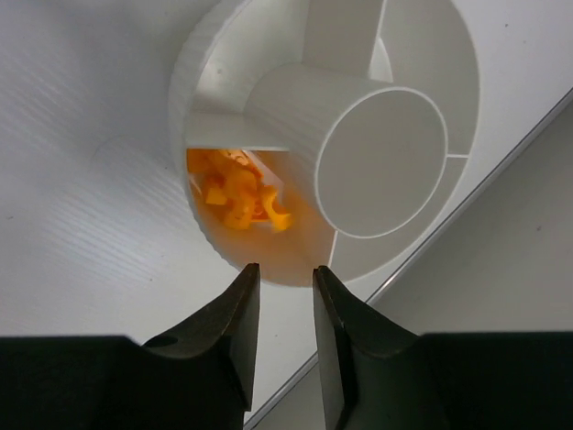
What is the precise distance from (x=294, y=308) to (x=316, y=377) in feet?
0.384

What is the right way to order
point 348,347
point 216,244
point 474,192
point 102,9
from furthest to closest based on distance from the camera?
point 474,192 → point 102,9 → point 216,244 → point 348,347

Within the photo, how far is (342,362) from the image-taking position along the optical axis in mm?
67

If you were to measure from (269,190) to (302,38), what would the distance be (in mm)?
87

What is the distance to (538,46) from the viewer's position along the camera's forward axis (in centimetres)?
29.7

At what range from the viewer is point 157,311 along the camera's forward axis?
0.269 metres

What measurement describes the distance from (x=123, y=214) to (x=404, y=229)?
172mm

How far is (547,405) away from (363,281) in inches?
12.64

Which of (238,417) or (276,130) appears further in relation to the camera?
(276,130)

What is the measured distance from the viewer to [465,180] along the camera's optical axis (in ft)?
1.100

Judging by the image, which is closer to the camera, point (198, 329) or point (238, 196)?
point (198, 329)

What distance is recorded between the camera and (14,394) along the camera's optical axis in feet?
0.103

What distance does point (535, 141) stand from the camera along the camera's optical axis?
0.390m

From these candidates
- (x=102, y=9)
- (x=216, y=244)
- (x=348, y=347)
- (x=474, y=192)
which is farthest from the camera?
(x=474, y=192)

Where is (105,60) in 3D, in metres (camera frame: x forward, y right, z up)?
(0.190, -0.095, 0.081)

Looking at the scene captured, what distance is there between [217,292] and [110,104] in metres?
0.153

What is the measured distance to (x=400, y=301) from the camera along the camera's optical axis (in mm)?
401

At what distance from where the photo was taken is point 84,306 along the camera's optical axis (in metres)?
0.245

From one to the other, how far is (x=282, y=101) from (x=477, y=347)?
0.488 ft

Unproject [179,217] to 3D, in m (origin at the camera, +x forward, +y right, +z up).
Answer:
(0.244, -0.072, -0.002)

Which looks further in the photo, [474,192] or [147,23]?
[474,192]

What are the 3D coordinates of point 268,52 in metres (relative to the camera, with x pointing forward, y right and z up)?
(0.197, -0.010, 0.089)

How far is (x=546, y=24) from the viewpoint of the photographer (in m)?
0.291
